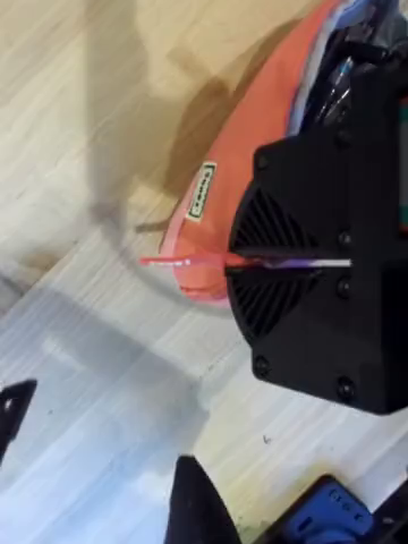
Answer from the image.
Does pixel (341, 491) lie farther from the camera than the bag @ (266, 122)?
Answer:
yes
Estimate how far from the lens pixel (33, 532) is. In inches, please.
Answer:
12.6 inches
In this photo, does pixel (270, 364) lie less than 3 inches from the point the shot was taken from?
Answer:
no
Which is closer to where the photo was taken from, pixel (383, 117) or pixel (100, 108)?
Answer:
pixel (383, 117)
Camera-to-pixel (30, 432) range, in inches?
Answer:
11.9 inches
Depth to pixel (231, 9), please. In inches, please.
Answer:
10.8 inches
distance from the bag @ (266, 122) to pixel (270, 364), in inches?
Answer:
4.9 inches
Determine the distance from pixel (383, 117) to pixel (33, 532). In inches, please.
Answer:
14.4 inches
